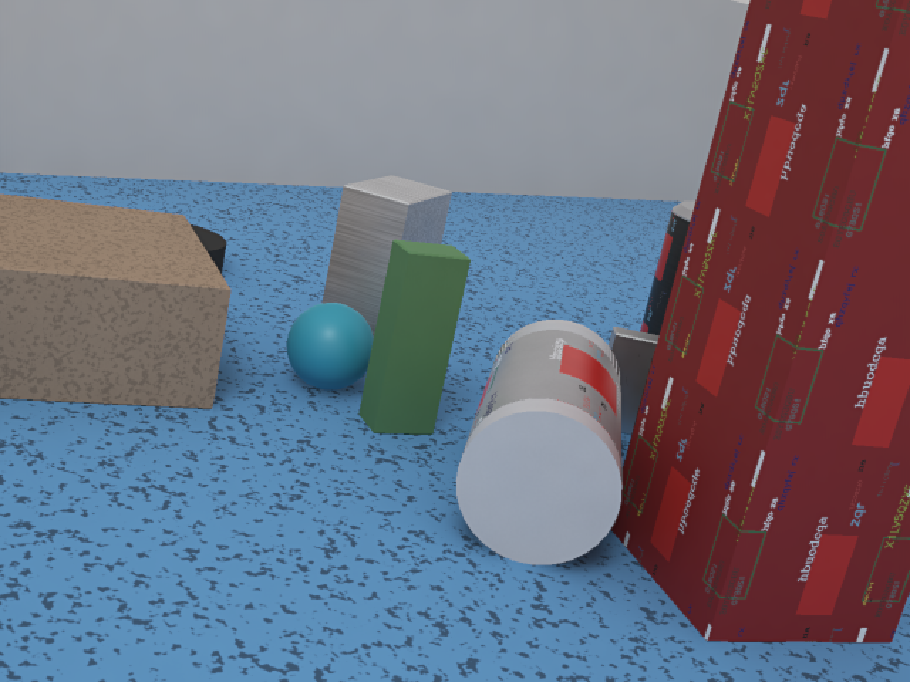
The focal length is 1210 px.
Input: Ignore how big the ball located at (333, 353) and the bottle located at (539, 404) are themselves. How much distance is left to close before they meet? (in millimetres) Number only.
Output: 58
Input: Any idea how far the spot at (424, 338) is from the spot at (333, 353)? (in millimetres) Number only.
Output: 51
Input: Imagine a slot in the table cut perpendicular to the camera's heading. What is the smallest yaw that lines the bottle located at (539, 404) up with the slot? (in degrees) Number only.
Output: 83
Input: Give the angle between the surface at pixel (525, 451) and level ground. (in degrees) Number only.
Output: 90
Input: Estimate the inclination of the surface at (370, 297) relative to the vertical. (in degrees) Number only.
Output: 0
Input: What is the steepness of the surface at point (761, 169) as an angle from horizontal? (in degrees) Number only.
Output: 90
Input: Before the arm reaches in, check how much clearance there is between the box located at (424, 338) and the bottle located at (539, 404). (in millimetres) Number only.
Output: 19
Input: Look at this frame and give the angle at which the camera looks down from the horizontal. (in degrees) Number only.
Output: 17
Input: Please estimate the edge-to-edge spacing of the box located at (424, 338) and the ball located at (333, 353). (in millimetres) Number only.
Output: 14
